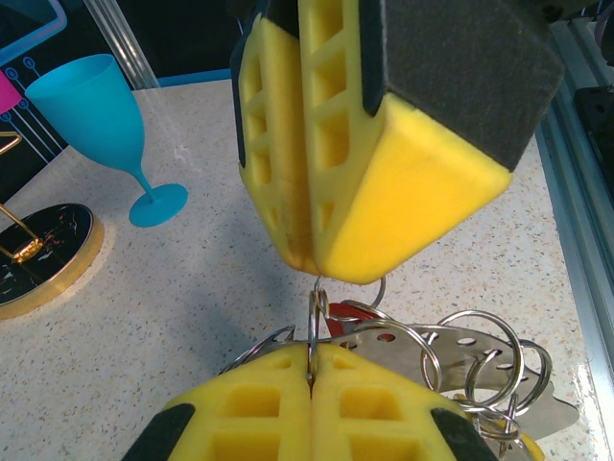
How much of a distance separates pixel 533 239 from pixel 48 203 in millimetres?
591

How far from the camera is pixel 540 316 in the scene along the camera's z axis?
0.839 ft

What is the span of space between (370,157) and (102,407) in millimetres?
318

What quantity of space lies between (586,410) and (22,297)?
1.543 feet

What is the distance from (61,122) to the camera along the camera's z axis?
0.328 metres

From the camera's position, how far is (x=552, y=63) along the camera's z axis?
0.078 metres

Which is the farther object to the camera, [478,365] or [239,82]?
[478,365]

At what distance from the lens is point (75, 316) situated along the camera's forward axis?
1.178 ft

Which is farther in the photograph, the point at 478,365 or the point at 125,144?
the point at 125,144

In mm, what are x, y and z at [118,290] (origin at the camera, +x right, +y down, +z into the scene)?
(-188, 60, 370)

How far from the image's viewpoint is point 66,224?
43.4 cm

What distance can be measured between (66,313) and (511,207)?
0.430 m

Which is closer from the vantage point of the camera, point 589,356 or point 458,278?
point 589,356

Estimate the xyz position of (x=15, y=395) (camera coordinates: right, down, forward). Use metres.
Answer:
(-0.245, 0.139, 0.312)

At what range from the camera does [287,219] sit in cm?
8.9

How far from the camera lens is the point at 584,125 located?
1.241 feet

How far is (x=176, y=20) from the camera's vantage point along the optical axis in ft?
2.274
